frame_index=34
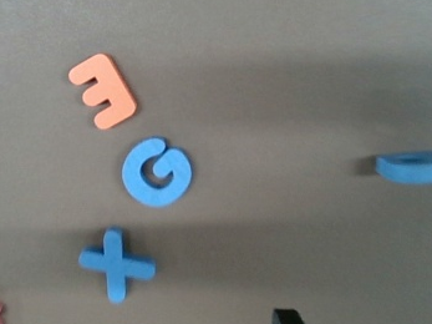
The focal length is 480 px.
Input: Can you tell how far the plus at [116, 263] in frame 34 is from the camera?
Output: 23.7 centimetres.
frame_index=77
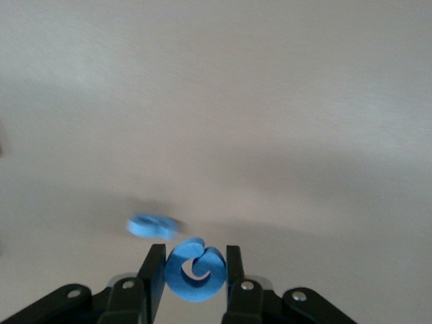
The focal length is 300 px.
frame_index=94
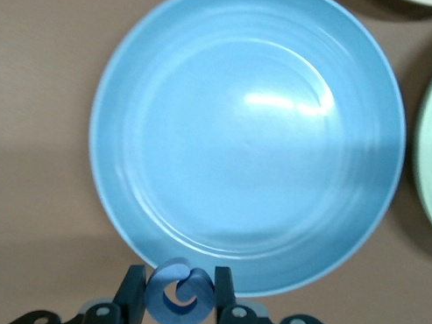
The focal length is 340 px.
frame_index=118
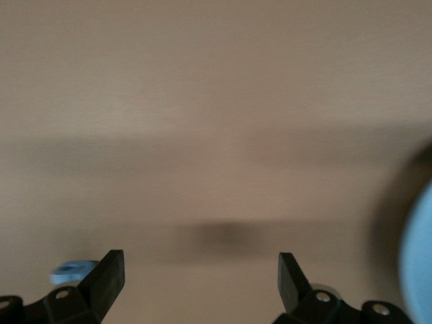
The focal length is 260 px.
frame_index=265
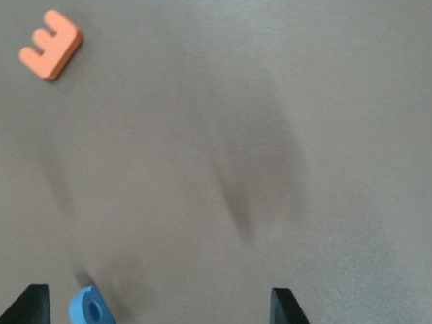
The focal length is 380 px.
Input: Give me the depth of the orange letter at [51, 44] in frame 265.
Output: Maybe 18.6 centimetres.
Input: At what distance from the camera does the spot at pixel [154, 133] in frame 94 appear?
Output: 22.0 centimetres or so.
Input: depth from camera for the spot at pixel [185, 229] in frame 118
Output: About 21.8 centimetres.
